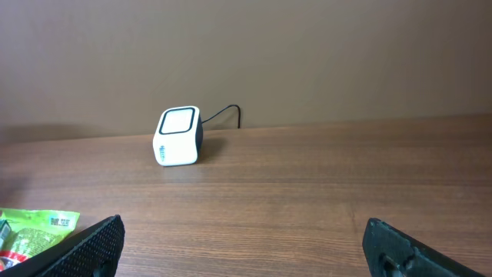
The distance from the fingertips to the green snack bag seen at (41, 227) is 41.2 centimetres.
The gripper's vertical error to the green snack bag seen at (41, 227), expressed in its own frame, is 20.0 centimetres down.
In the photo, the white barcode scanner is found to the left of the gripper.
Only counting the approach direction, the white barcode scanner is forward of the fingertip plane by 37.9 centimetres.
